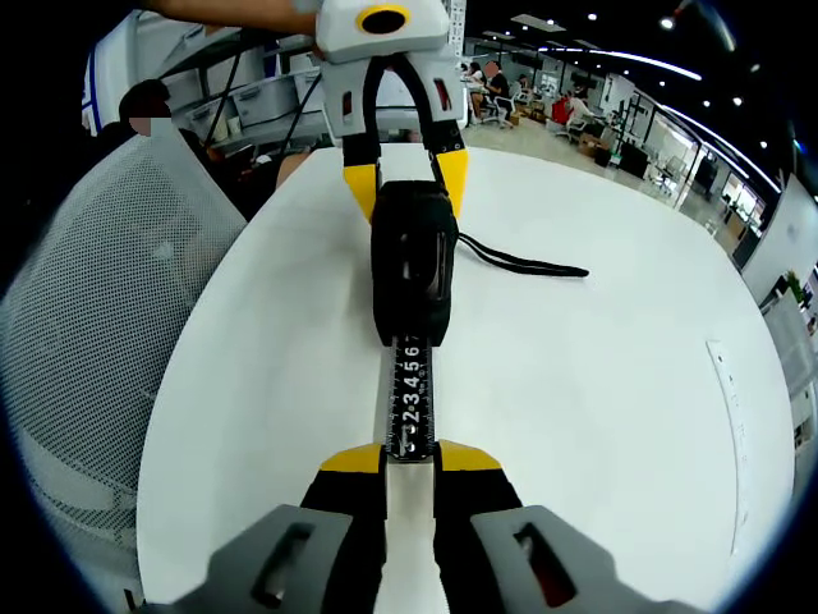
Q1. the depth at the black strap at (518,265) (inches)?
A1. 8.9 inches

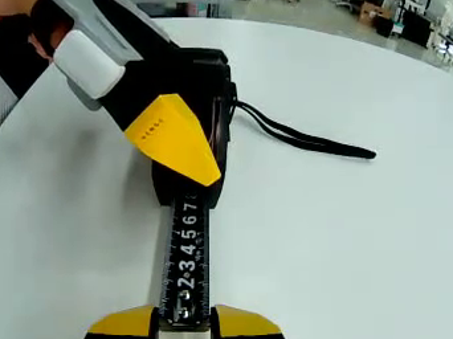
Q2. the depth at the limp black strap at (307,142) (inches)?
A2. 9.0 inches

